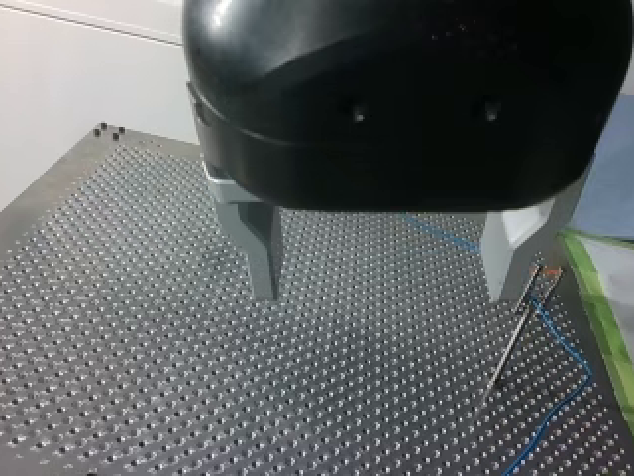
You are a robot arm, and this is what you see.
camera to point (399, 310) longer than camera to point (22, 98)? Yes or no?
No.
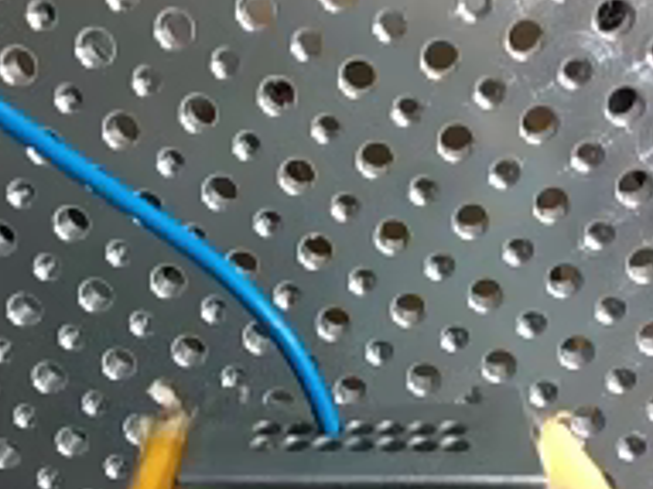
camera to point (305, 223) longer than camera to the black connector at (364, 463)? Yes or no?
Yes.
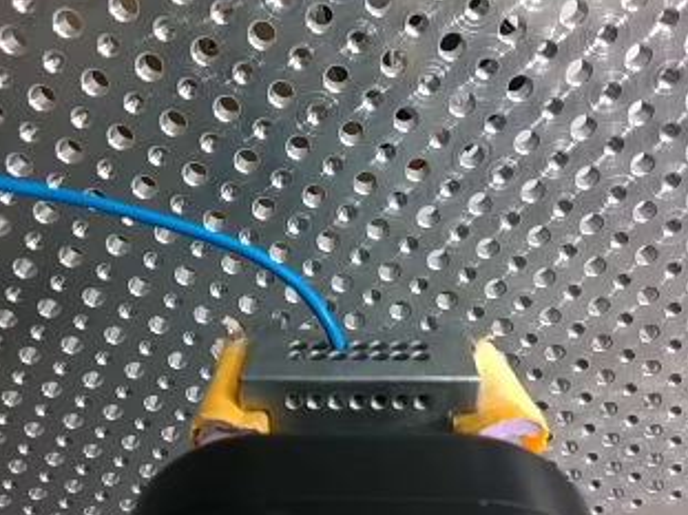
camera to the connector at (359, 376) longer than camera to point (288, 131)? Yes or no?
No.
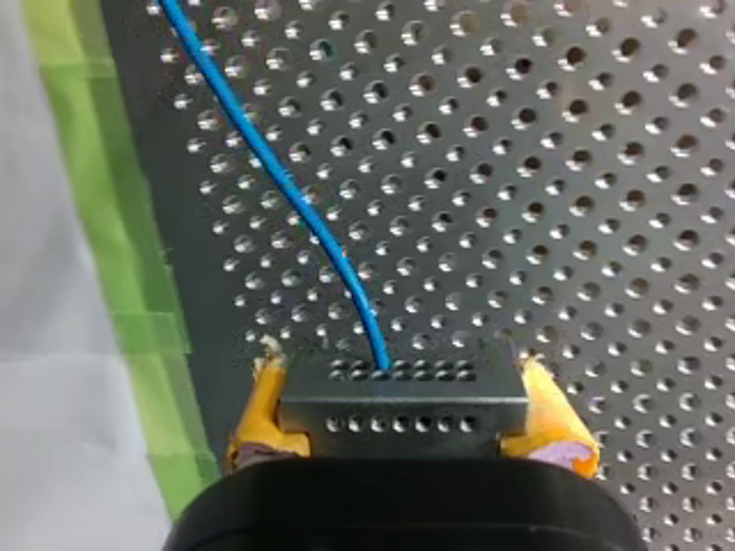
camera to the grey perforated connector block at (407, 391) longer than camera to point (334, 292)? Yes or no?
No.
